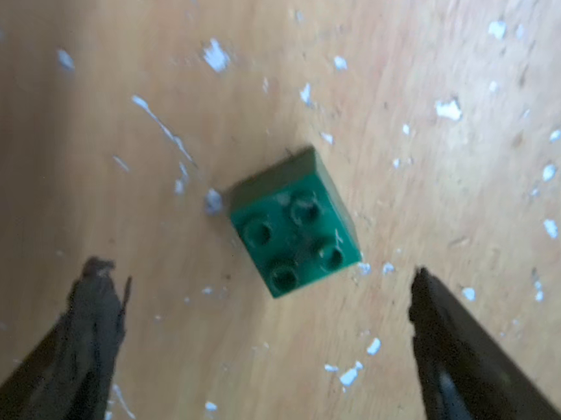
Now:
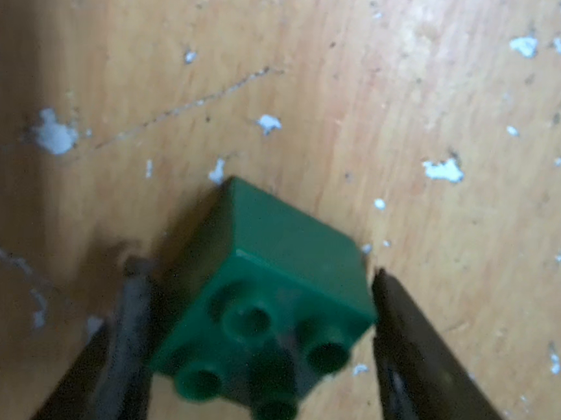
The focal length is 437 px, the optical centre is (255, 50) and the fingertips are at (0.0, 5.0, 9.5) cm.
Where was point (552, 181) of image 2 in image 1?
[524, 128]
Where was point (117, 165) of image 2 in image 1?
[247, 80]
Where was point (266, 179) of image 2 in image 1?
[335, 101]
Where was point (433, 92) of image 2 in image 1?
[441, 53]
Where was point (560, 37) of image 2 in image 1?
[520, 25]
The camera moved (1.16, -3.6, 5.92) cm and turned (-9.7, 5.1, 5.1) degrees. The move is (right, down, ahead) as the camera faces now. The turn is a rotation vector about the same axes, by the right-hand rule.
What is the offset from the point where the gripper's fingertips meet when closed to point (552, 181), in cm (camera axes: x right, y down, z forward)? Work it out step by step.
Same point in image 1: (524, 128)
Lens distortion: small
Without the rotation = (524, 128) rotated by (9.7, -5.1, -5.1) degrees = (473, 30)
Parallax in y = 30 − 181 = -151 px
Pixels from centre = 30 − 50 = -20 px
Depth = (focal length × move down − pixels from centre × move ahead) ÷ parallax = (437 × (-3.6) − (-20) × 5.92) ÷ (-151) = (-1573.2 − (-118.4)) ÷ (-151) = -1454.8 ÷ (-151) = 9.6 cm
Right of the camera ≈ 6.5 cm
Down from the camera ≈ 2.7 cm
Offset = (right, down, depth) − fingertips = (6.5, 2.7, 9.6) − (0.0, 5.0, 9.5) = (6.5, -2.3, 0.1) cm
Between the fingers? no
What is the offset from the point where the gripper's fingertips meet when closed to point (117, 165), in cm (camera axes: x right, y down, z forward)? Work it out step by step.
Same point in image 1: (247, 80)
Lens distortion: small
Without the rotation = (247, 80) rotated by (9.7, -5.1, -5.1) degrees = (207, 8)
Parallax in y = 8 − 165 = -157 px
Pixels from centre = 8 − 50 = -42 px
Depth = (focal length × move down − pixels from centre × move ahead) ÷ parallax = (437 × (-3.6) − (-42) × 5.92) ÷ (-157) = (-1573.2 − (-248.64)) ÷ (-157) = -1324.56 ÷ (-157) = 8.4 cm
Right of the camera = (x − centre x) × depth ÷ focal length = (117 − 255) × 8.4 ÷ 437 = -2.7 cm
Down from the camera = (y − centre y) × depth ÷ focal length = (165 − 50) × 8.4 ÷ 437 = 2.2 cm
Offset = (right, down, depth) − fingertips = (-2.7, 2.2, 8.4) − (0.0, 5.0, 9.5) = (-2.7, -2.8, -1.1) cm
Between the fingers? no
